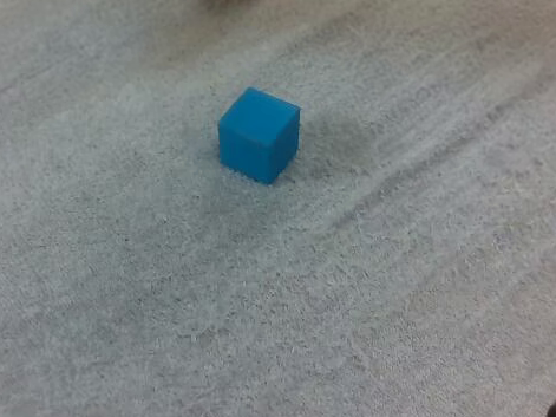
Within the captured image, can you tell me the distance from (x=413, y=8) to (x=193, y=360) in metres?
0.354

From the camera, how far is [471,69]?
1.825ft

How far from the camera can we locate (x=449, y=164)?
0.496 meters

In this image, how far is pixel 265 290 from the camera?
0.430 m

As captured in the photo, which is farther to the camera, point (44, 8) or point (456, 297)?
point (44, 8)

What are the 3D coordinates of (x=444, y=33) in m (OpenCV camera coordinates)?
(0.131, -0.138, 0.580)

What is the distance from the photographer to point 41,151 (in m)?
0.492

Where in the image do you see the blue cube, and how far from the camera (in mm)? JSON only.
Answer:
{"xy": [259, 134], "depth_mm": 452}

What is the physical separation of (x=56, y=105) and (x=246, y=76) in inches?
5.47

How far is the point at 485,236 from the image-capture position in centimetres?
46.0

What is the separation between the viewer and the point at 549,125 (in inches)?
20.54

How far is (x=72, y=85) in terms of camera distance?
531mm

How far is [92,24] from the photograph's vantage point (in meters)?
0.574

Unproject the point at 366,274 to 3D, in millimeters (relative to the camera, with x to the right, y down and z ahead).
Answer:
(54, 41, 439)

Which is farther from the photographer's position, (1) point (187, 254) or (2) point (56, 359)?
(1) point (187, 254)

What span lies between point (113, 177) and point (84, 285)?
0.084 metres

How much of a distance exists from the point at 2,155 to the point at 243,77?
7.07 inches

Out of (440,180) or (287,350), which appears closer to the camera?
(287,350)
